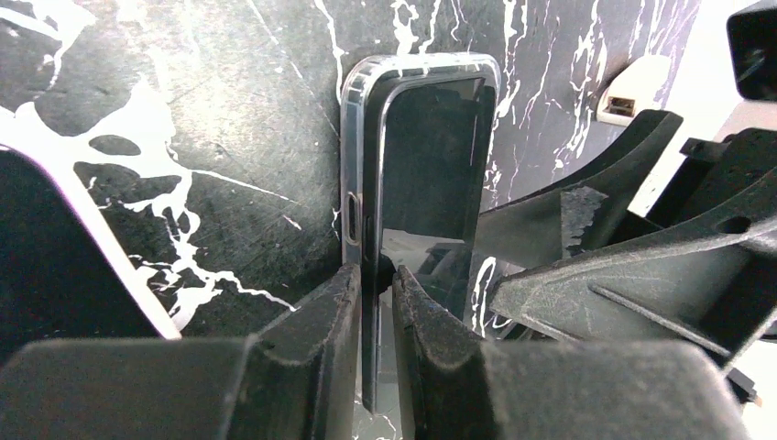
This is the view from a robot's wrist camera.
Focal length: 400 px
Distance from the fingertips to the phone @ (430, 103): 63 mm.
